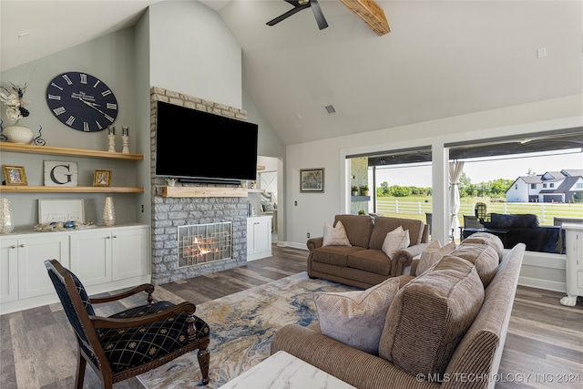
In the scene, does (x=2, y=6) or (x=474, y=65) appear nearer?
(x=2, y=6)

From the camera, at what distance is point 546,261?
409 cm

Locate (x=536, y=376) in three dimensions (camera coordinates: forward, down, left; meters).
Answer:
(2.11, 1.32, -1.77)

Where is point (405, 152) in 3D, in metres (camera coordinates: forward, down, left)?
(5.49, -0.79, -2.15)

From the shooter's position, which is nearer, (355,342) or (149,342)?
(355,342)

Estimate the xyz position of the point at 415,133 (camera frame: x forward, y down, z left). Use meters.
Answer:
(5.20, -1.09, -2.21)

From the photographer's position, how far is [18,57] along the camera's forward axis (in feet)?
11.8

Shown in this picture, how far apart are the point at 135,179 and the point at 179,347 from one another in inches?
144

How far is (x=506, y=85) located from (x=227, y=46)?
4461mm

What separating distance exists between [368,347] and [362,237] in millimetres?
3317

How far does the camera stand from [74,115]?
417 centimetres

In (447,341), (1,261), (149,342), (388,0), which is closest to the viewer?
(447,341)

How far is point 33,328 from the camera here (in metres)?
2.87

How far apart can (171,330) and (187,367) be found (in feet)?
1.97

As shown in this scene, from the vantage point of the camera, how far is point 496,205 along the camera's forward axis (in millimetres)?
4715

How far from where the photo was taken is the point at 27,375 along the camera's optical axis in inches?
83.4

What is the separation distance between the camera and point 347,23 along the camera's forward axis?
14.2 feet

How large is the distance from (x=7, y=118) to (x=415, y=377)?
199 inches

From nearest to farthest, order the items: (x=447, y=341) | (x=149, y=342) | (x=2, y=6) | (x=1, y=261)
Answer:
(x=447, y=341), (x=149, y=342), (x=2, y=6), (x=1, y=261)

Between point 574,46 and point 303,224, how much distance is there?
208 inches

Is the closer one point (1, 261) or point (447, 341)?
point (447, 341)

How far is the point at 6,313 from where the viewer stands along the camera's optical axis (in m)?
3.21

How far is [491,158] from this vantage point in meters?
4.77
